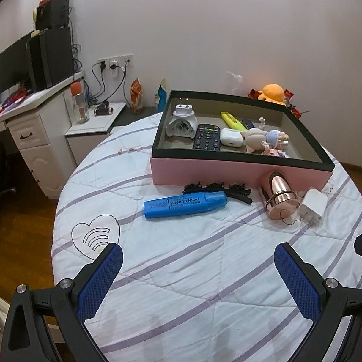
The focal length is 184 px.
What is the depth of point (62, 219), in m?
0.19
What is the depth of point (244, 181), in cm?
25.0
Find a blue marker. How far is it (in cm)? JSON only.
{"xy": [185, 205], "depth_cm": 21.5}
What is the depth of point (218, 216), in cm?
22.3
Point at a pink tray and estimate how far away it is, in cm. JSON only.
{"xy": [240, 174], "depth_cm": 24.0}
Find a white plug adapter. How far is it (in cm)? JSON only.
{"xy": [182, 123], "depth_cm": 31.0}
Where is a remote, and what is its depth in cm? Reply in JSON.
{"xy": [207, 137], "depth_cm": 30.6}
